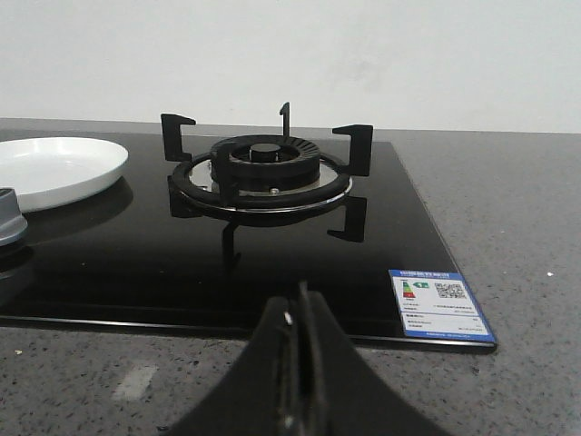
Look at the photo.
Camera-to-pixel (x=558, y=107) range?
1. 1.274 m
2. 0.689 m
Answer: 2. 0.689 m
Using depth, how far is pixel (x=63, y=326) from pixel (x=560, y=19)?
1. 0.413 m
2. 0.723 m
Answer: 2. 0.723 m
Is pixel (x=378, y=384) nearer to the camera than pixel (x=259, y=33), or the other way round?
1. pixel (x=259, y=33)
2. pixel (x=378, y=384)
Answer: 2. pixel (x=378, y=384)
